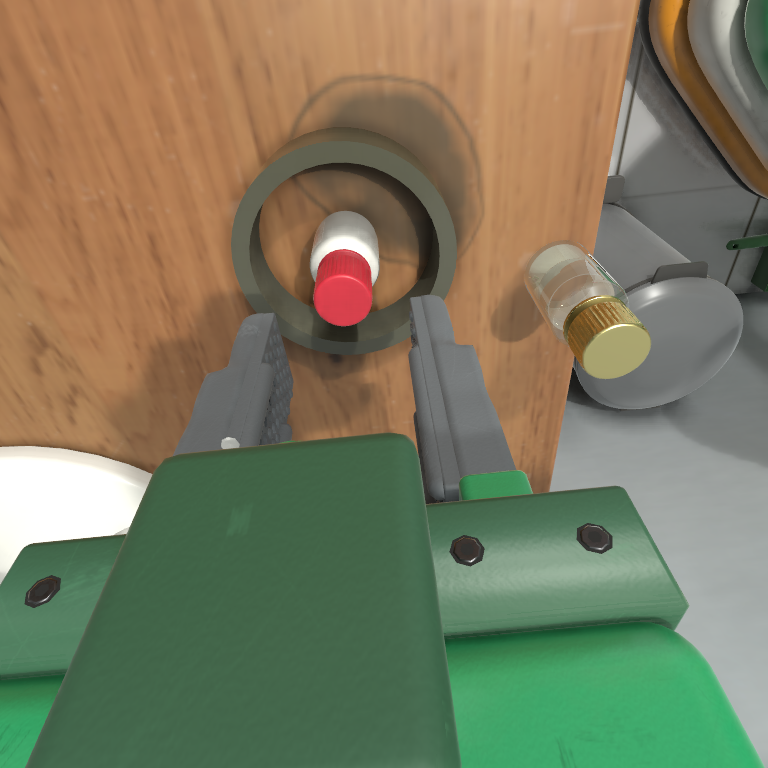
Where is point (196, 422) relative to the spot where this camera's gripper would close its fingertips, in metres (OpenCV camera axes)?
(-0.031, 0.023, -0.047)

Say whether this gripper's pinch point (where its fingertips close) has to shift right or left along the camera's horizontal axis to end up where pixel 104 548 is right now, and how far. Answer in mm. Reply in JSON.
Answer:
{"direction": "left", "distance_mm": 31}

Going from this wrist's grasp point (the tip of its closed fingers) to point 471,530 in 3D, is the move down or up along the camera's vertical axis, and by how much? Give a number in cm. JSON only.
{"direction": "down", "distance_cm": 3.5}

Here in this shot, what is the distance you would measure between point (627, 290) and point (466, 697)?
761 mm

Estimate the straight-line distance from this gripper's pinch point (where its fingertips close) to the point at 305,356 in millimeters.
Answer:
101

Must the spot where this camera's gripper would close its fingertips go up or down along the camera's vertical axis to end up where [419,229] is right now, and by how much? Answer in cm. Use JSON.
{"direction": "up", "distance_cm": 5.4}

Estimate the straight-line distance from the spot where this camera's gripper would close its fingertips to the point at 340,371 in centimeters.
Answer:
10.4

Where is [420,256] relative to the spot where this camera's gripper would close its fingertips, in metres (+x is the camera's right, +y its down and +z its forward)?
(0.028, -0.045, 0.063)

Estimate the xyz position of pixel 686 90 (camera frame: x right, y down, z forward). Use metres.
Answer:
(0.469, -0.455, 0.745)

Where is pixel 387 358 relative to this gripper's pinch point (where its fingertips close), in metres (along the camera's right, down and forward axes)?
(0.013, 0.000, 0.099)

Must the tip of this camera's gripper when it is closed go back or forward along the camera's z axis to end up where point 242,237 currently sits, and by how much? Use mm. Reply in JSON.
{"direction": "forward", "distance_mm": 31}

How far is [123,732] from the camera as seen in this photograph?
0.035m

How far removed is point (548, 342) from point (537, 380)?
0.083 ft

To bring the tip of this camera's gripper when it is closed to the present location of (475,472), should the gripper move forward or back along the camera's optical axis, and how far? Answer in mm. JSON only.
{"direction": "back", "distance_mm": 67}

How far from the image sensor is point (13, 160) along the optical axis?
190mm

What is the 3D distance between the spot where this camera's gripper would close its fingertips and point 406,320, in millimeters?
64

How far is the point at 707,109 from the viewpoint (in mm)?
754

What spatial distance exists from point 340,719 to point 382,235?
201 millimetres

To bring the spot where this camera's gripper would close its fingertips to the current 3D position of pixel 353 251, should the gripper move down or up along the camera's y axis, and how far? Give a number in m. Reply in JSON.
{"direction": "up", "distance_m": 0.036}

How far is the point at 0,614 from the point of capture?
2.64 inches
